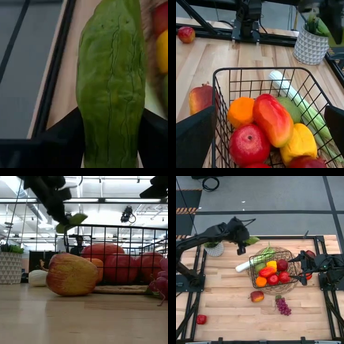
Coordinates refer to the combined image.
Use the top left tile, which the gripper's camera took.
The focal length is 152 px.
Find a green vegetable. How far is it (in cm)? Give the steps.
Location: (111, 84)
Edge pixels: (76, 83), (144, 84)
Apparent size = √((144 − 76)² + (84 − 83)²) = 68 px
True size ≈ 3.5 cm
Distance = focal length × true size ÷ apparent size = 152 × 3.5 ÷ 68 = 7.8 cm
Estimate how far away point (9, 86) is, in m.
1.40
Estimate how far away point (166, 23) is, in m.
0.27
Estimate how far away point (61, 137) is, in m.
0.06
